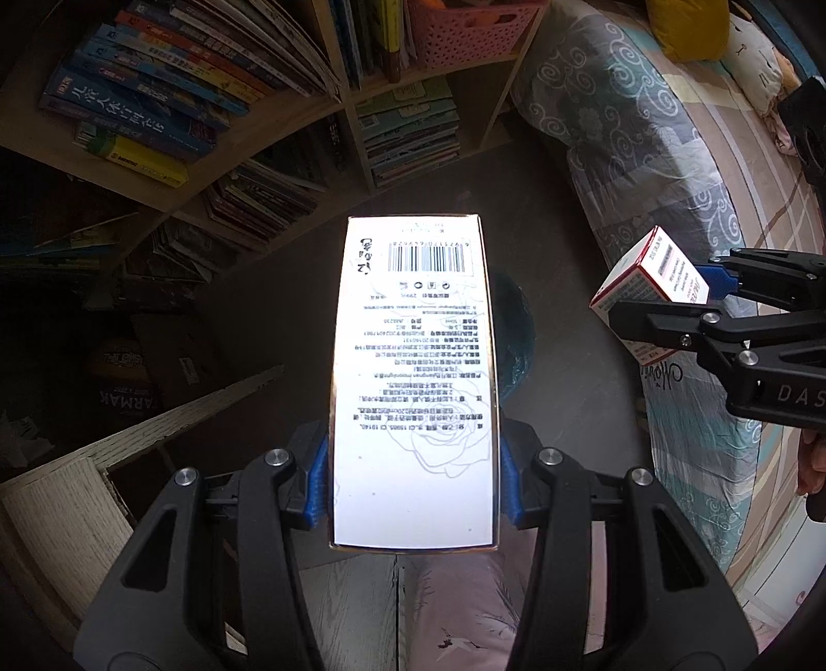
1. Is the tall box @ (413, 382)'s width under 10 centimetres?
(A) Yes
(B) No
(A)
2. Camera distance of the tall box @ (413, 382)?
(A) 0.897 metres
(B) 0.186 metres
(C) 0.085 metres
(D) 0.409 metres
(C)
